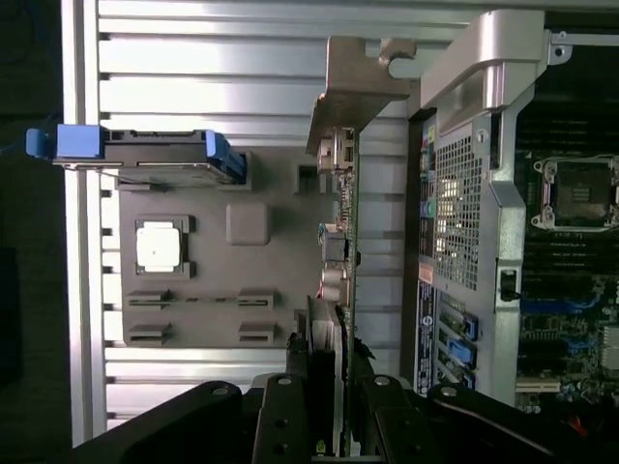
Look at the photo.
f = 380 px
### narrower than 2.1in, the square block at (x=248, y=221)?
Yes

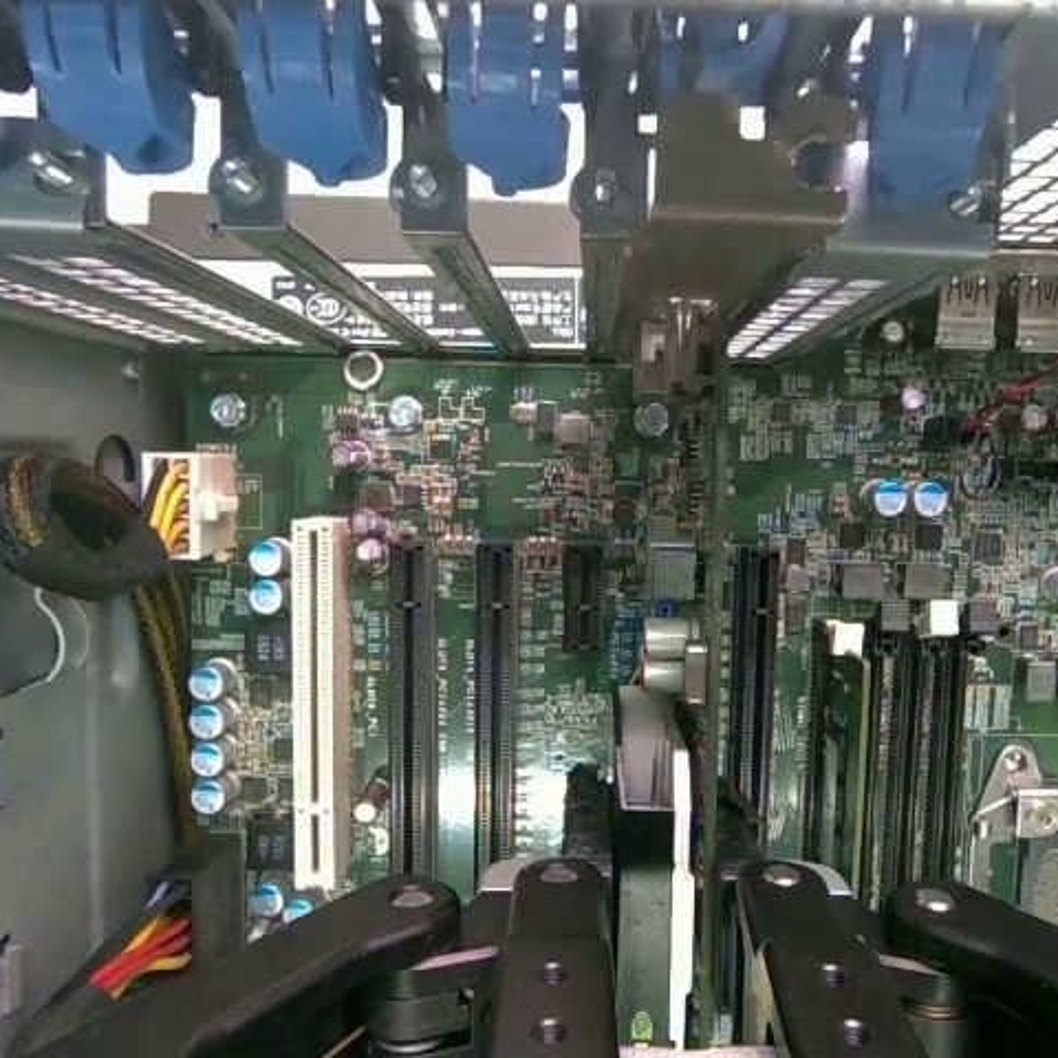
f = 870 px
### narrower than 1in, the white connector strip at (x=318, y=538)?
Yes

